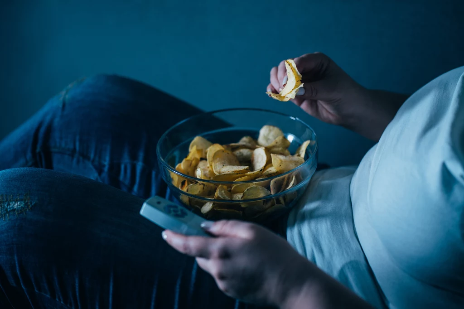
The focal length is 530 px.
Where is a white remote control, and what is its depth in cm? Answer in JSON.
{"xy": [172, 216], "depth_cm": 58.8}
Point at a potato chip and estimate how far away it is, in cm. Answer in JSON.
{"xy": [290, 83], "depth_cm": 71.3}
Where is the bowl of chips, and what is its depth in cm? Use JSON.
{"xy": [238, 162], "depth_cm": 76.9}
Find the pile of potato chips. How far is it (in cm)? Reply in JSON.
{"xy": [239, 171], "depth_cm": 70.1}
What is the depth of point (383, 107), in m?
0.847
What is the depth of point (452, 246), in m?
0.554
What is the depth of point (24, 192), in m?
0.671
